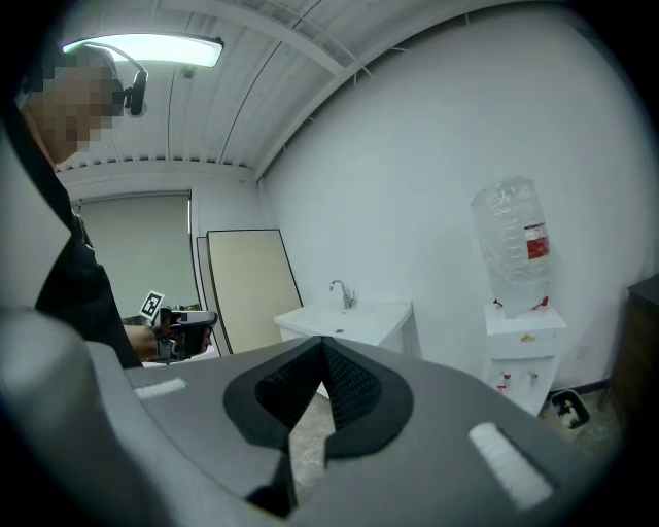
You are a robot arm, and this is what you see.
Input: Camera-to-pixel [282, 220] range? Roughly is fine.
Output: The estimated depth of pixel [282, 220] from the camera is 2.0 m.
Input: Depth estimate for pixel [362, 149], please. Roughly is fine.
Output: The camera is separated from pixel [362, 149] by 1.1 m.
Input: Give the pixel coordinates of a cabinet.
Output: [345, 321]
